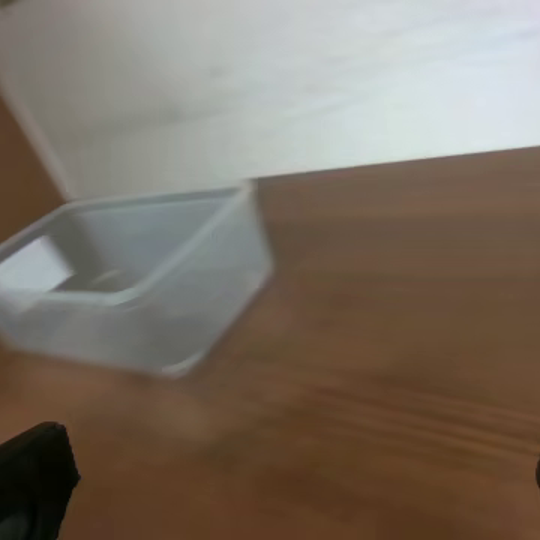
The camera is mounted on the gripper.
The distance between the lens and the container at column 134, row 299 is 14.0 inches.
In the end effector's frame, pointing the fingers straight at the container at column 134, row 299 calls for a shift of 4.9 inches to the left and 3.8 inches down.
